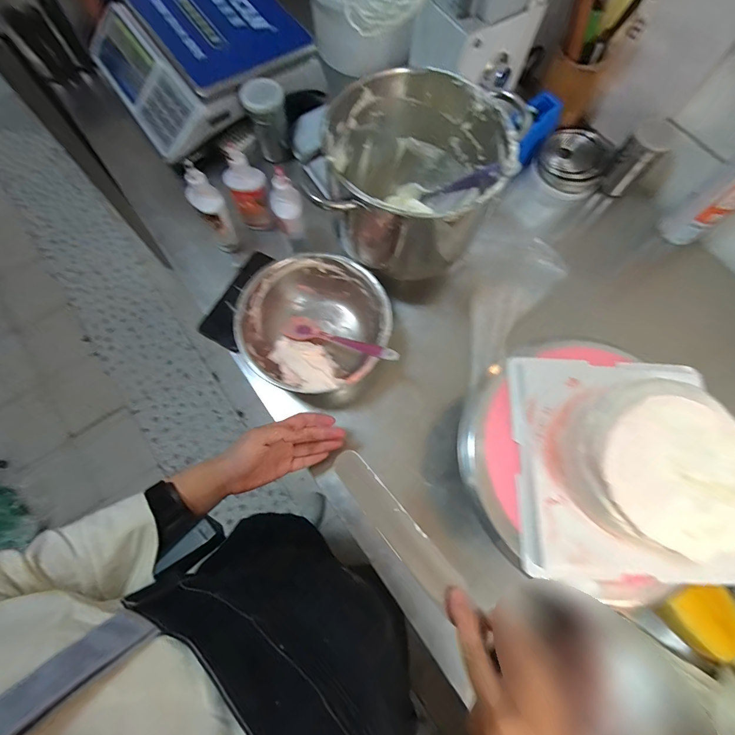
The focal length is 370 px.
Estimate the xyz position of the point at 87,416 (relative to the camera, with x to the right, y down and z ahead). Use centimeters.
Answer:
(-99.4, 17.4, 129.5)

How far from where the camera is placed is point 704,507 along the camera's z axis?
303 millimetres

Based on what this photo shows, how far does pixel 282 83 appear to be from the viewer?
0.637 metres

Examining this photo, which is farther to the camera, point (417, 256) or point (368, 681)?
point (417, 256)

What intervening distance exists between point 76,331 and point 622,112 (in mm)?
1723

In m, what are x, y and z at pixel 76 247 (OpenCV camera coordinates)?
(-1.155, -0.478, 1.451)

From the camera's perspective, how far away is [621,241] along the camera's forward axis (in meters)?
0.737

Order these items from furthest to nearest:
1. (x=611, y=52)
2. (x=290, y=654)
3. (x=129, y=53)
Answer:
1. (x=129, y=53)
2. (x=611, y=52)
3. (x=290, y=654)

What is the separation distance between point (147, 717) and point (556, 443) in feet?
1.270

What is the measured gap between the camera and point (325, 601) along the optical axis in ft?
1.174

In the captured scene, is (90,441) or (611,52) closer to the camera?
(611,52)

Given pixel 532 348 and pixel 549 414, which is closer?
pixel 549 414

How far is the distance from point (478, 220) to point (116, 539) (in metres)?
0.556

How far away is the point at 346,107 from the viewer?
459 millimetres

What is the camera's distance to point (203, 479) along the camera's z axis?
0.398 meters

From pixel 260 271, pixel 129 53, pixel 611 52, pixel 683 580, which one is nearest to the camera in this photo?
pixel 683 580

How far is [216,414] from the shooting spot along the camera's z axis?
1342 millimetres

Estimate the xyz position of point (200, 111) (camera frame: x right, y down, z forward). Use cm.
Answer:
(-27.1, -41.4, 59.1)

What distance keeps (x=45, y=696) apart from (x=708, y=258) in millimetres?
992

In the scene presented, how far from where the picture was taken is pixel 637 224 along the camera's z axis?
711mm

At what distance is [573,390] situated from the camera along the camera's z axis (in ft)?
1.369

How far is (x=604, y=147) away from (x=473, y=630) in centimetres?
76.4

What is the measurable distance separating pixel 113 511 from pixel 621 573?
1.704 feet
